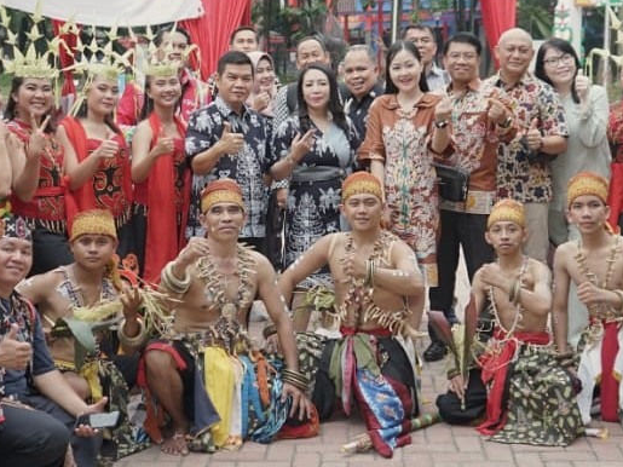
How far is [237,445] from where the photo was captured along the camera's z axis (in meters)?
5.41

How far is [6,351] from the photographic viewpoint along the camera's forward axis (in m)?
4.30

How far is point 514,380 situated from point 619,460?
2.01 ft

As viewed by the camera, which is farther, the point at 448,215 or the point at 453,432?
the point at 448,215

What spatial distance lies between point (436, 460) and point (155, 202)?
231 centimetres

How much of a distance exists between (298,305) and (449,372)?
2.77ft

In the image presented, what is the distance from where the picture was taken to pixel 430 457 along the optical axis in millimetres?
5270

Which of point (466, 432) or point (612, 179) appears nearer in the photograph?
point (466, 432)

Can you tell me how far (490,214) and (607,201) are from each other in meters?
0.76

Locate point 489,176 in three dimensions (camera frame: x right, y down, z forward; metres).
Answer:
(1.00, -0.32, 6.63)

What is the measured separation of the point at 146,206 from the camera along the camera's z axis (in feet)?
21.8

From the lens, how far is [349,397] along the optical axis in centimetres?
572

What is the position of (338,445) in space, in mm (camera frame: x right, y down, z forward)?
(122, 974, 5451)

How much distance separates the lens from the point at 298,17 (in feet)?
89.9

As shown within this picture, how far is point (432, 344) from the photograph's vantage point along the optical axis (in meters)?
7.03

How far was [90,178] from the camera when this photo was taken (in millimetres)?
6122

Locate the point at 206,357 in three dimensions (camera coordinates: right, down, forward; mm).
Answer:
(-483, 569, 5448)

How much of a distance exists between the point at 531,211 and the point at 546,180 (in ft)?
0.62

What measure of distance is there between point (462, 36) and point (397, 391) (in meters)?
2.17

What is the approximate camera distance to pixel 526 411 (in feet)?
18.1

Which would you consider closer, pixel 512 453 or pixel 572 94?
pixel 512 453
